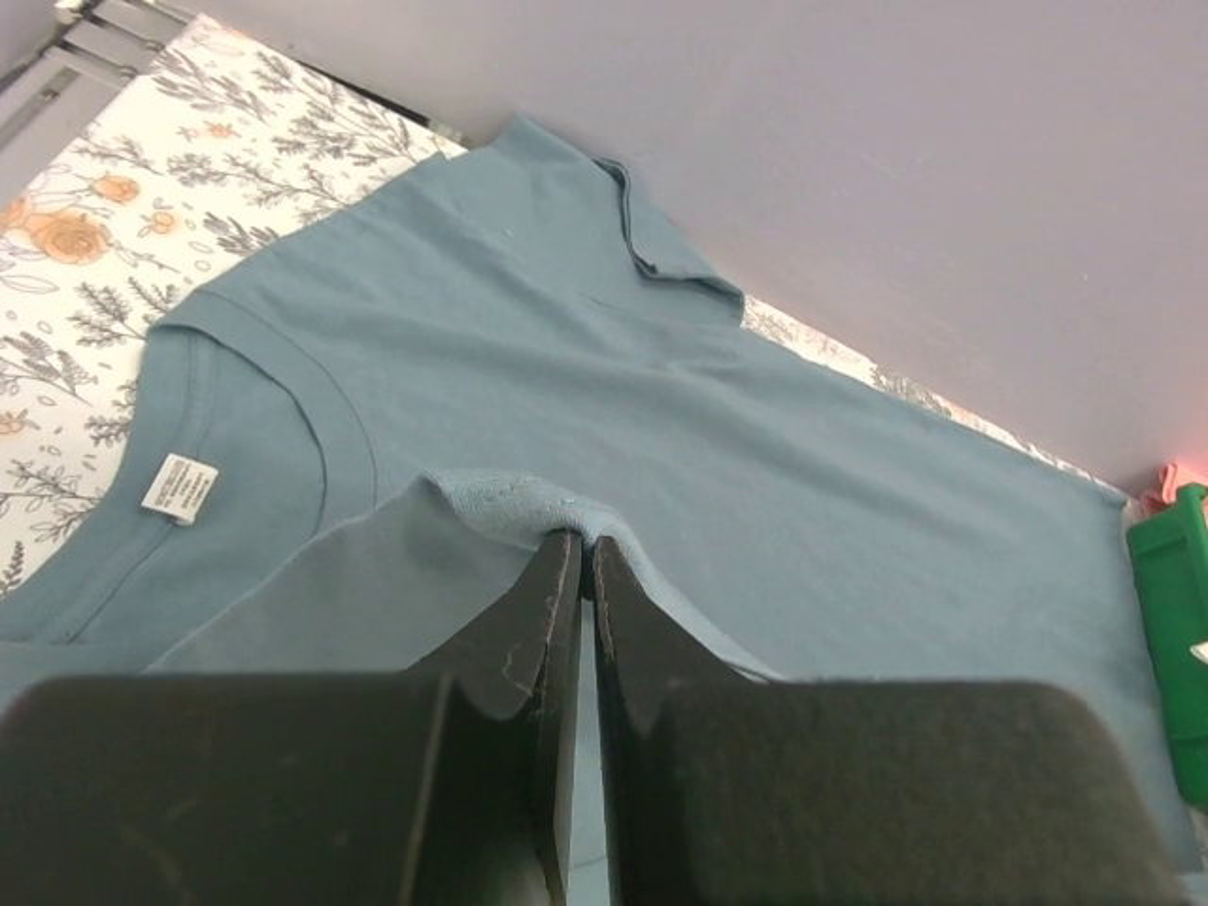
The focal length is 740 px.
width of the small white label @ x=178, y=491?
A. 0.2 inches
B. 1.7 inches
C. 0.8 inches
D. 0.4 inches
C
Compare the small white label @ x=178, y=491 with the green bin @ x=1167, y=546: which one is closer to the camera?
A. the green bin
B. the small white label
B
